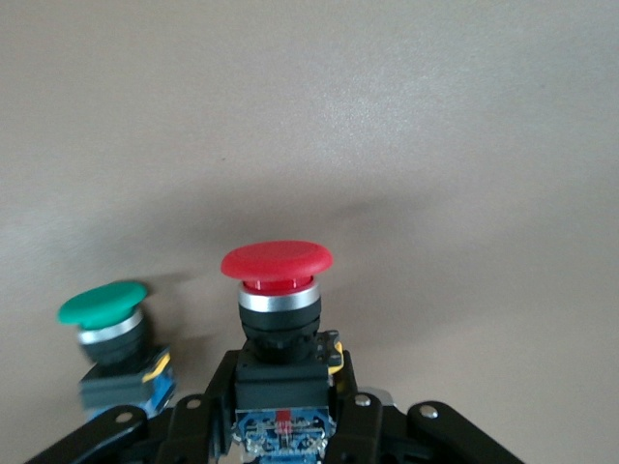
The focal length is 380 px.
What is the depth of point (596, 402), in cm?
21.0
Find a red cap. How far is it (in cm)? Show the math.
Pixel: (280, 266)
Opposite edges: (221, 267), (329, 267)
Size in pixels = 329 − 221 = 108 px
True size ≈ 3.9 cm
Depth = focal length × true size ÷ size in pixels = 380 × 3.9 ÷ 108 = 13.7 cm
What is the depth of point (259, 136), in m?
0.184
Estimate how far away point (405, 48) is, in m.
0.176
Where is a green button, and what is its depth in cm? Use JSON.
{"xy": [102, 306], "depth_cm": 17.8}
